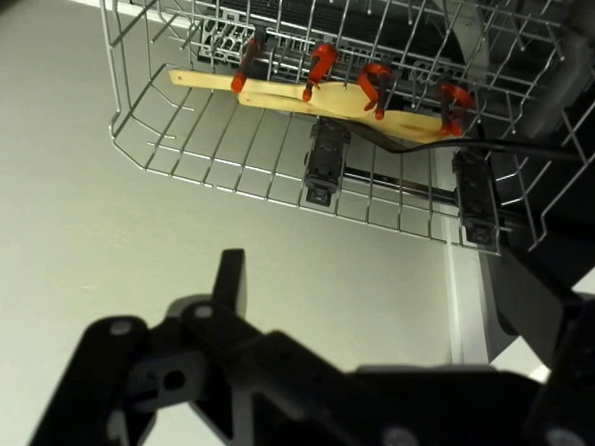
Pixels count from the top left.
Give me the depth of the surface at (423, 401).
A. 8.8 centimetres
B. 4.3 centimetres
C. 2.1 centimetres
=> A
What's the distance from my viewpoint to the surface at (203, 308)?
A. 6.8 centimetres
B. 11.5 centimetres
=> B
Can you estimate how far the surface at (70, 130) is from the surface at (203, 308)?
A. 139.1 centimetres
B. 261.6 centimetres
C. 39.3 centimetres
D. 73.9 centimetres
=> D
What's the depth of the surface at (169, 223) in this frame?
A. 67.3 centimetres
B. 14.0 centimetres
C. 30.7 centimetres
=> A
